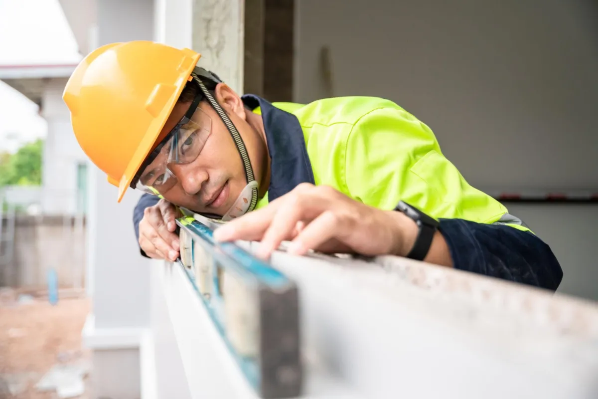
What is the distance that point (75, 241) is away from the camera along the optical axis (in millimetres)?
11156

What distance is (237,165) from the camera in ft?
5.01

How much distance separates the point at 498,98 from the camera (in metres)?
4.54

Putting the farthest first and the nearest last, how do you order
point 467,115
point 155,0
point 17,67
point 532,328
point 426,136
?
point 17,67 → point 467,115 → point 155,0 → point 426,136 → point 532,328

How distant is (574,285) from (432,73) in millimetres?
2894

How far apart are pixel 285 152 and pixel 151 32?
282 centimetres

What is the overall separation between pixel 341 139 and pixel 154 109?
2.15 feet

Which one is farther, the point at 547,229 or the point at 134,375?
the point at 547,229

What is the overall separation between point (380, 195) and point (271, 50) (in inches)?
110

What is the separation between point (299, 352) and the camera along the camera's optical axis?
1.20 feet

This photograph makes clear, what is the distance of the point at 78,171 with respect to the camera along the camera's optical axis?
1471 cm

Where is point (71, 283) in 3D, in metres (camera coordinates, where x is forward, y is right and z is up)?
(11.01, -5.86, -2.15)

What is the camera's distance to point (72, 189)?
44.7 feet

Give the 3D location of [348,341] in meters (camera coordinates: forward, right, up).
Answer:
(0.39, 0.04, -0.13)

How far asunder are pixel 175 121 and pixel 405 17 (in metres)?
3.43

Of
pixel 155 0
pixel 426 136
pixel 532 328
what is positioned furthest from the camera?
pixel 155 0

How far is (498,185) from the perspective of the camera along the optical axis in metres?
4.64

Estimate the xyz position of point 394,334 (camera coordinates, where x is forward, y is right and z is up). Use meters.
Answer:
(0.33, 0.07, -0.10)

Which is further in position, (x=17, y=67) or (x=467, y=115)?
(x=17, y=67)

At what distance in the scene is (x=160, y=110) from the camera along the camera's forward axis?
4.84 feet

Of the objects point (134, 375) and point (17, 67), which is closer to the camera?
point (134, 375)

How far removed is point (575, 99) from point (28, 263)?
12078 millimetres

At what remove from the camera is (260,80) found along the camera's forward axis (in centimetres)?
260
